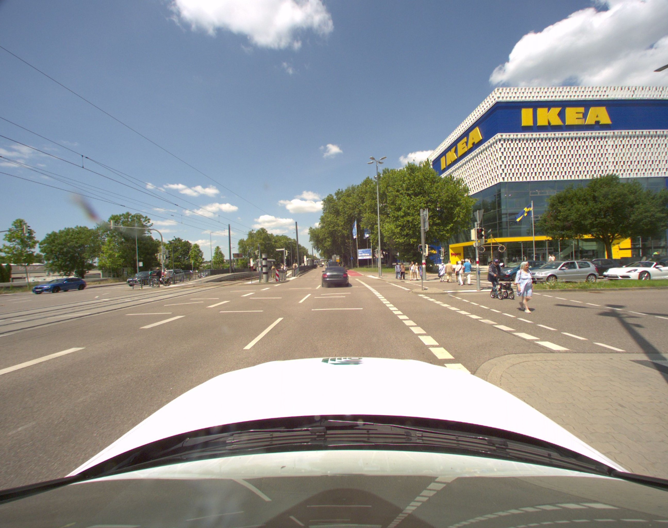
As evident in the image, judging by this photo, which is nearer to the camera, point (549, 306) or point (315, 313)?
point (315, 313)

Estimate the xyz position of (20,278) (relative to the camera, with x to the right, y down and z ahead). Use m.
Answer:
(-90.01, 4.32, 70.78)

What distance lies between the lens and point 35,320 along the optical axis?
7866 millimetres

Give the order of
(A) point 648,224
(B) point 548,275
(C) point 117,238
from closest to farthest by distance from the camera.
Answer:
1. (B) point 548,275
2. (A) point 648,224
3. (C) point 117,238

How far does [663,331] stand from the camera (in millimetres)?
5115

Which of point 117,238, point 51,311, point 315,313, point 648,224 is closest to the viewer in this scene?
point 315,313

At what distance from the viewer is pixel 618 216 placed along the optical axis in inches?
1041

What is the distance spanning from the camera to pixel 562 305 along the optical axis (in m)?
8.30

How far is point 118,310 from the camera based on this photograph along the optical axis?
9349 millimetres

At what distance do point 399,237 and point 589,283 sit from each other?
25.9 metres

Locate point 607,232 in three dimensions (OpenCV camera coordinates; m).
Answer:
(31.58, -3.51, 29.35)

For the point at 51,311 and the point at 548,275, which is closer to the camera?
the point at 51,311

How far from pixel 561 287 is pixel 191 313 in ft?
53.6

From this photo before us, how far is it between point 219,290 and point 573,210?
3728 cm

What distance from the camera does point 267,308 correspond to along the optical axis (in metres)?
8.78

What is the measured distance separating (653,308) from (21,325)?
18717mm

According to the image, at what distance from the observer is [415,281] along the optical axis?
2097 cm

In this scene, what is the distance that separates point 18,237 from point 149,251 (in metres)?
37.8

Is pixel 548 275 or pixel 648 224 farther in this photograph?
pixel 648 224

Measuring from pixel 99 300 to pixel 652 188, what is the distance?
175ft

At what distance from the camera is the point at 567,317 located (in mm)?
6564

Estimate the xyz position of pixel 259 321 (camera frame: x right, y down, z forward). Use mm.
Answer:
(-2119, 1554, 6697)

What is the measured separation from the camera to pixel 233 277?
120 feet
